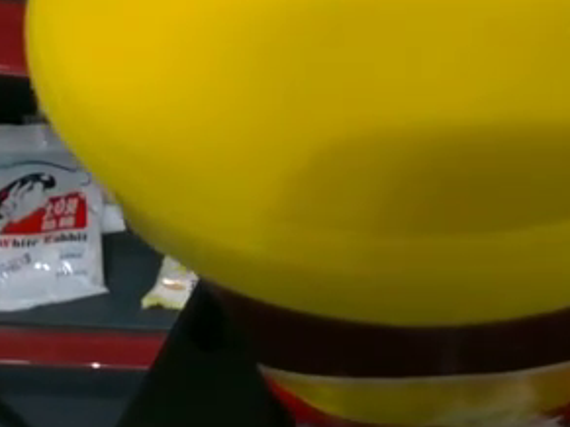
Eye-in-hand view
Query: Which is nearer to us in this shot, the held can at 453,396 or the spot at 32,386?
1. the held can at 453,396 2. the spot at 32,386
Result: 1
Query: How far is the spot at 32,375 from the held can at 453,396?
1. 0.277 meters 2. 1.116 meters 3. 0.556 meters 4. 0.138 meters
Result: 2
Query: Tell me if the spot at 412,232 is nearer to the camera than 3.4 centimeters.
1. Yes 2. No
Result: 2
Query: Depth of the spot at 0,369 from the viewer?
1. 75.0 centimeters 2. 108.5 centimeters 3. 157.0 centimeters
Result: 2
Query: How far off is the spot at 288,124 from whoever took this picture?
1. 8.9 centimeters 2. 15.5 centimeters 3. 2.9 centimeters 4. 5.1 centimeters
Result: 4
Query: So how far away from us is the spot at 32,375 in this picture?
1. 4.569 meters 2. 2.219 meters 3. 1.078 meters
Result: 3
